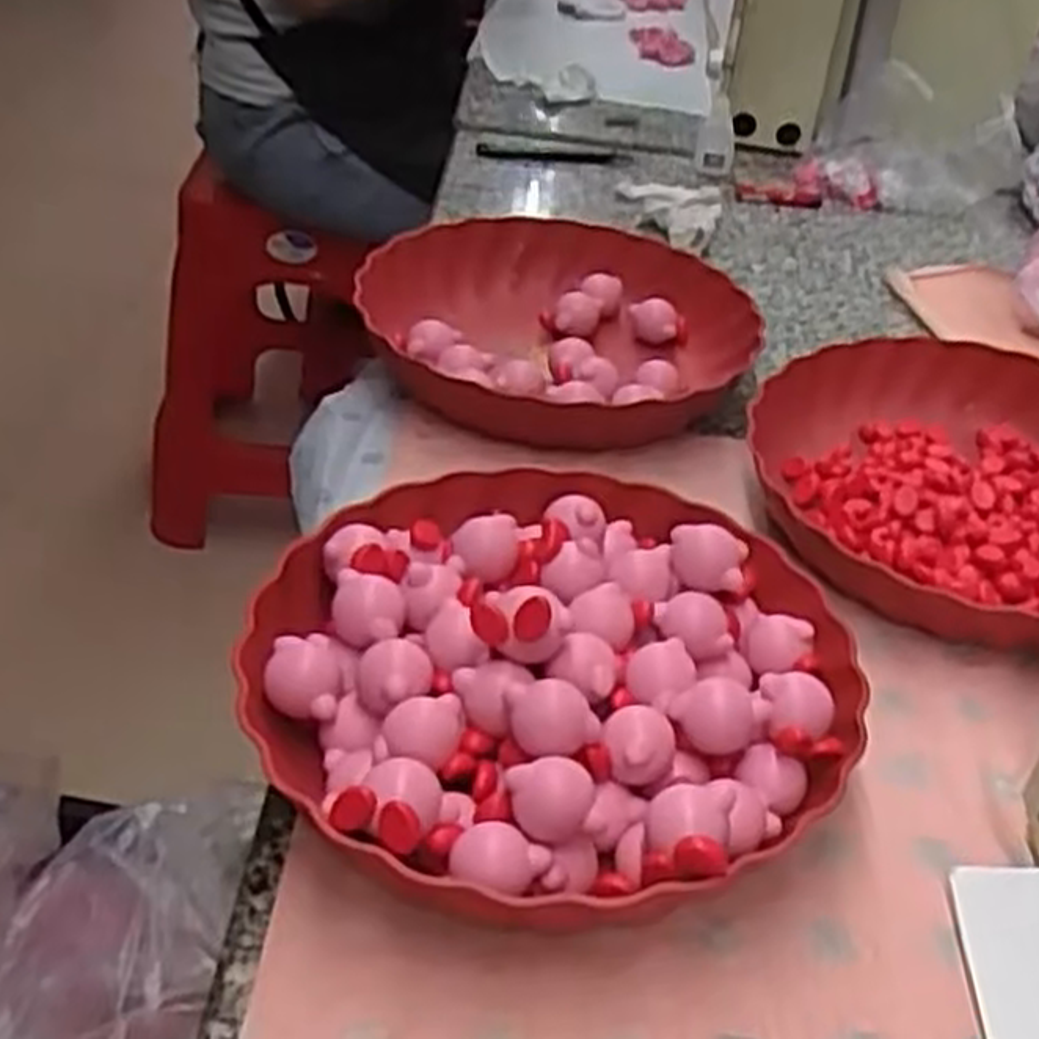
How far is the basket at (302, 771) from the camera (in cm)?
49.7
